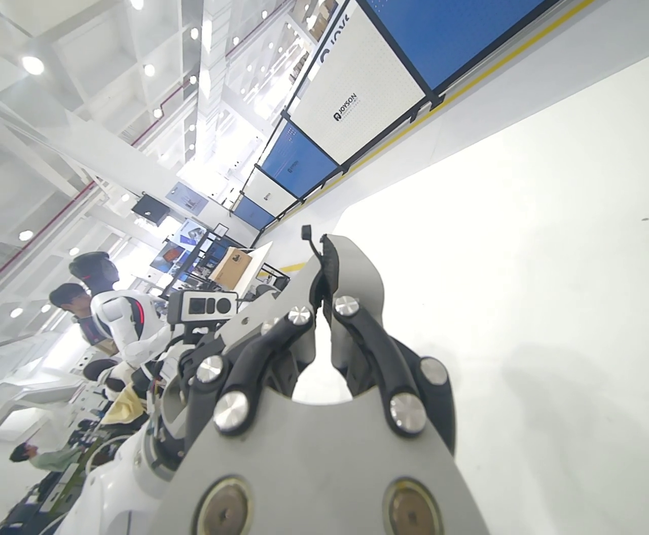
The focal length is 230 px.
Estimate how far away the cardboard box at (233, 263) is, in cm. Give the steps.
True size ≈ 29.8 cm
Endpoints: (219, 284), (242, 251)
Size in the image = √((242 - 219)² + (284 - 251)²) = 40 px
Depth = focal length · true size / size in the image = 230 · 29.8 / 40 = 171.3 cm
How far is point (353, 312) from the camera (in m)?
0.085
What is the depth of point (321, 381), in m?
0.374
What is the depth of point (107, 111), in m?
3.511
